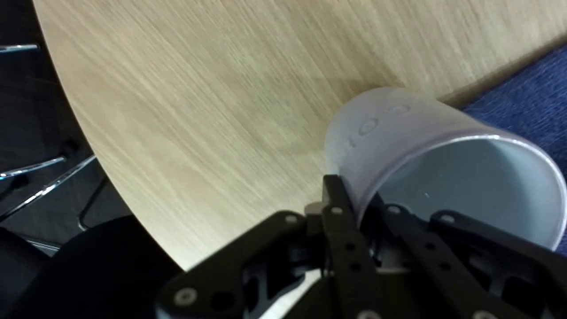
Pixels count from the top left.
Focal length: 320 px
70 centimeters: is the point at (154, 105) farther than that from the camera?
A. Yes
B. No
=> B. No
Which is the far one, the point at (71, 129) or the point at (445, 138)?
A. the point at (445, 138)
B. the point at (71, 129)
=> B. the point at (71, 129)
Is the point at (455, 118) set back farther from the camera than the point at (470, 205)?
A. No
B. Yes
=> A. No
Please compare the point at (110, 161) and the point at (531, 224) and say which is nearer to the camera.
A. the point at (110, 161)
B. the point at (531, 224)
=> B. the point at (531, 224)
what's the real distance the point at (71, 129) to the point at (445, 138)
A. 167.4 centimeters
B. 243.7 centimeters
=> A. 167.4 centimeters
